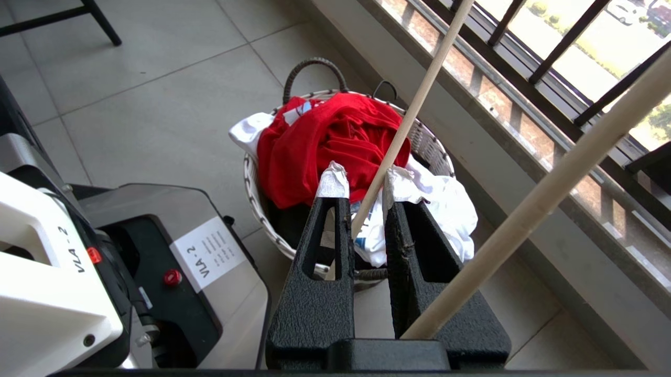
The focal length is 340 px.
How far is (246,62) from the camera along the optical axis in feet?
3.578

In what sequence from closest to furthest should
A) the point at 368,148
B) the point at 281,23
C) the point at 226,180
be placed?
the point at 368,148
the point at 226,180
the point at 281,23

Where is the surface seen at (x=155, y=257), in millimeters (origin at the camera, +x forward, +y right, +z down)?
(585, -309, 117)

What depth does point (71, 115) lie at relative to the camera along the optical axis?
972 millimetres

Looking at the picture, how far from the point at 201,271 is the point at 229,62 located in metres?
0.752

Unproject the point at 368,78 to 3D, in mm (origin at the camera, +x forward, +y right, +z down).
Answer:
(1093, 99, -353)

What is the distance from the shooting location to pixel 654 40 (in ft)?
1.901

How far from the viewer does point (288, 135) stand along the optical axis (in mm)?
520

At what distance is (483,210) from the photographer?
37.13 inches

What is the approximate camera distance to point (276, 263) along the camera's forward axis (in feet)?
2.765

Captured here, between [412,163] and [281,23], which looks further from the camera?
[281,23]

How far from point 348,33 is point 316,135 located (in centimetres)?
69.5

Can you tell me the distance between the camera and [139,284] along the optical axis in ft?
1.869

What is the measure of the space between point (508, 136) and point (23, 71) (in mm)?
1355

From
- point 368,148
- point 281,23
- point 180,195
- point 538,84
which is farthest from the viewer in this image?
point 281,23

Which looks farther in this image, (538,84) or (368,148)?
(538,84)

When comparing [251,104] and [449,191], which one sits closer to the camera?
[449,191]

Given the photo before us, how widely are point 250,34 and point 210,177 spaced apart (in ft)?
1.709

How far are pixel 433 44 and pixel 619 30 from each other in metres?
0.356

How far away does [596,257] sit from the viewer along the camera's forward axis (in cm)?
70.1

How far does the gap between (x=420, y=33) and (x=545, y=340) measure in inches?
31.75

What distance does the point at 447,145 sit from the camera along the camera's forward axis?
3.086 feet

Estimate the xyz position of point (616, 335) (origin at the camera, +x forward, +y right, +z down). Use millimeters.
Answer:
(758, 619, 325)
